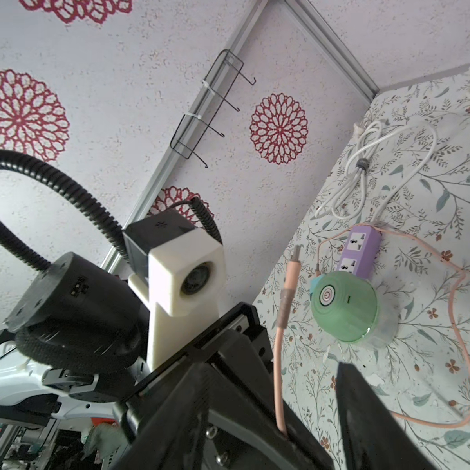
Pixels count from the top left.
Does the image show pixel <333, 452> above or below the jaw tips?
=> below
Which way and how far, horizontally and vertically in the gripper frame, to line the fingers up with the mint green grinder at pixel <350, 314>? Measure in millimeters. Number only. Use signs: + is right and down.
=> [98, 153]
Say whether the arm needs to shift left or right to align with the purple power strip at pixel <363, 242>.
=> right
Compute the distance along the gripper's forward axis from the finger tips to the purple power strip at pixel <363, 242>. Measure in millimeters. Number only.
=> 352
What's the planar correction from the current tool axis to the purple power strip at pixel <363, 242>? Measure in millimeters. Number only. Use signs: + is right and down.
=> [159, 140]
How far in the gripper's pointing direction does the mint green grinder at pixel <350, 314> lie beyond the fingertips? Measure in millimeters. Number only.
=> 195
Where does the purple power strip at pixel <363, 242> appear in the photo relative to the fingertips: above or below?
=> above
